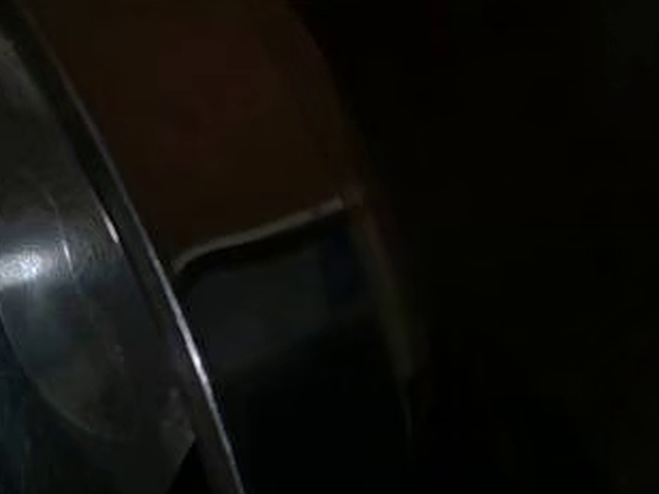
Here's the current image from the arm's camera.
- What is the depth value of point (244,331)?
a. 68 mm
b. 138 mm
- a. 68 mm
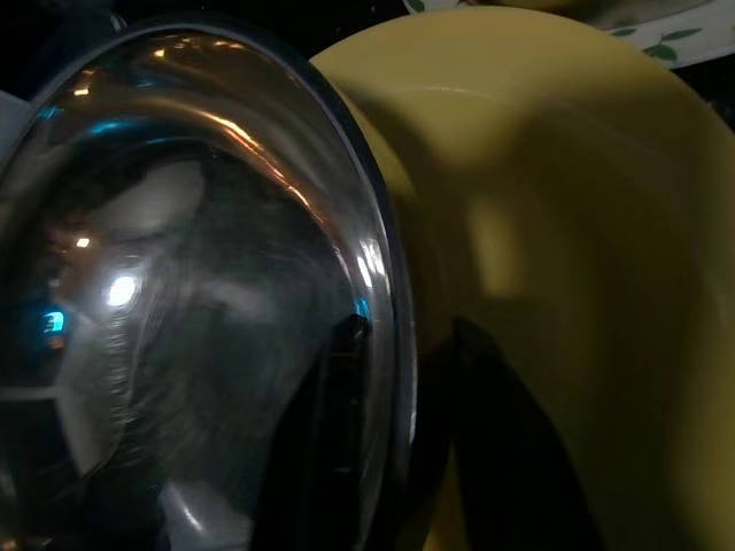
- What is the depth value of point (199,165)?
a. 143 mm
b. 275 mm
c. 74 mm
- a. 143 mm
